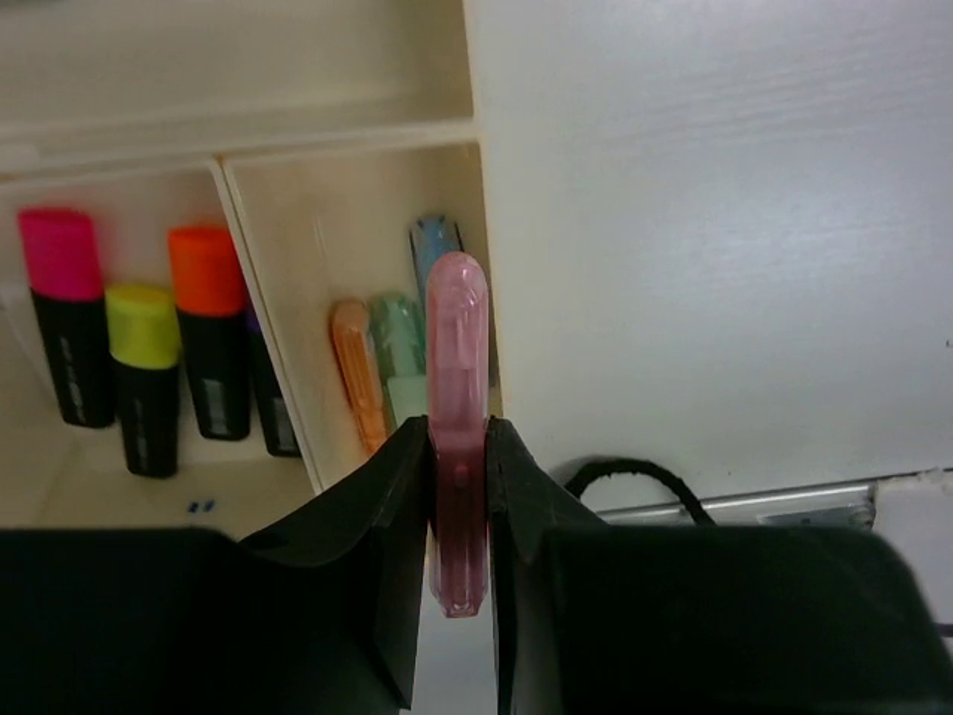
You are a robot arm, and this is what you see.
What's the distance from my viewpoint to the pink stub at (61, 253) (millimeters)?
Approx. 227 millimeters
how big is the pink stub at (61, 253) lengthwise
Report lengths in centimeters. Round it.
Approx. 4 centimeters
